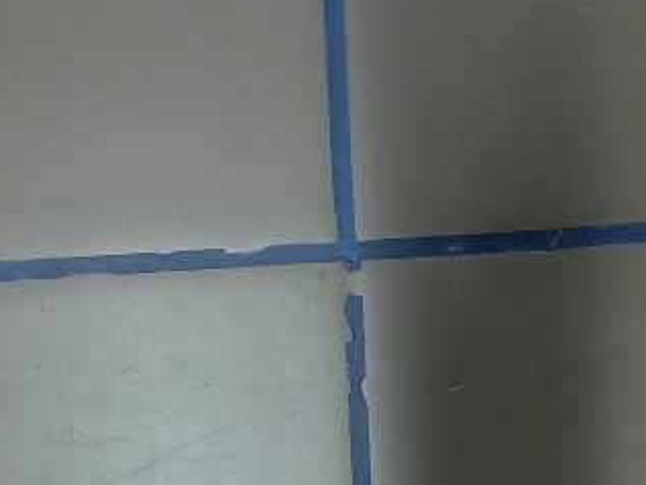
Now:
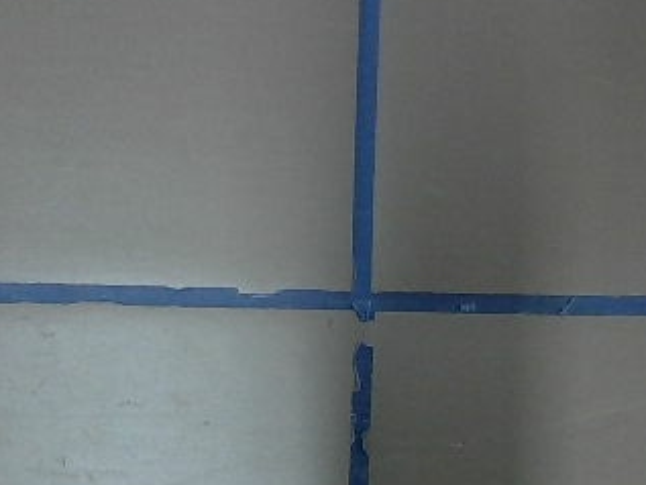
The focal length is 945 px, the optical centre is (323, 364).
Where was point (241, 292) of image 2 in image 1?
[228, 252]
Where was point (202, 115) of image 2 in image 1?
[175, 80]
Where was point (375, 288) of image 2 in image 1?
[360, 237]
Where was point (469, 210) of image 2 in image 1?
[448, 152]
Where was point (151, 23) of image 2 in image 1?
out of view
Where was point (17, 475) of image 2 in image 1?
[31, 447]
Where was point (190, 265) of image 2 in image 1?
[177, 230]
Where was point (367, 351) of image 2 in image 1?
[357, 301]
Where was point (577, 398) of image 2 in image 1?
[574, 332]
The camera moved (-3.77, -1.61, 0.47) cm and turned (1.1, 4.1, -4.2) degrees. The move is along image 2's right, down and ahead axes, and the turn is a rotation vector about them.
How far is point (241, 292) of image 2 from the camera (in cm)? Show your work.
In image 1: (228, 252)
Lens distortion: small
With the camera's turn undone = (228, 252) rotated by (-1.1, -4.1, 4.2) degrees = (167, 260)
Disparity in x = 167 − 241 = -74 px
Pixels from centre = 167 − 323 = -156 px
Depth = (focal length × move right − pixels from centre × move ahead) ÷ disparity = (945 × (-3.77) − (-156) × 0.47) ÷ (-74) = (-3562.65 − (-73.32)) ÷ (-74) = -3489.33 ÷ (-74) = 47.2 cm
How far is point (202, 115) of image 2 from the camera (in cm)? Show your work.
In image 1: (175, 80)
Lens distortion: small
With the camera's turn undone = (175, 80) rotated by (-1.1, -4.1, 4.2) degrees = (127, 83)
Disparity in x = 127 − 202 = -75 px
Pixels from centre = 127 − 323 = -196 px
Depth = (focal length × move right − pixels from centre × move ahead) ÷ disparity = (945 × (-3.77) − (-196) × 0.47) ÷ (-75) = (-3562.65 − (-92.12)) ÷ (-75) = -3470.53 ÷ (-75) = 46.3 cm
